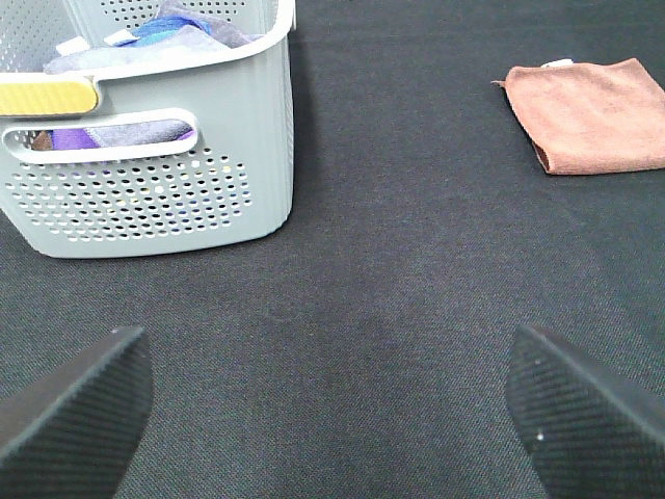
How far away from the viewer does point (341, 116) sit? [cm] Reply in plain English.
Along the camera's viewing axis, point (341, 116) is 54.3 cm out.
How far away from the viewer does point (132, 441) sit? [cm] Reply in plain English.
Along the camera's viewing axis, point (132, 441) is 10.3 cm out.
How far away from the viewer does point (519, 113) sit? [cm] Reply in plain English.
Along the camera's viewing axis, point (519, 113) is 52.7 cm out.
How far away from the viewer does point (442, 167) sit? [cm] Reply in plain English.
Along the camera's viewing axis, point (442, 167) is 49.1 cm out.
